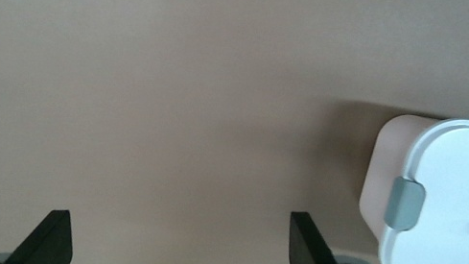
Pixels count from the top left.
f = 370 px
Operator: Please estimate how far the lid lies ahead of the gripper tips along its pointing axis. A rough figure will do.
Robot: About 29 cm along the axis.
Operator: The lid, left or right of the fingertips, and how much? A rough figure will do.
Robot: That's 32 cm right.
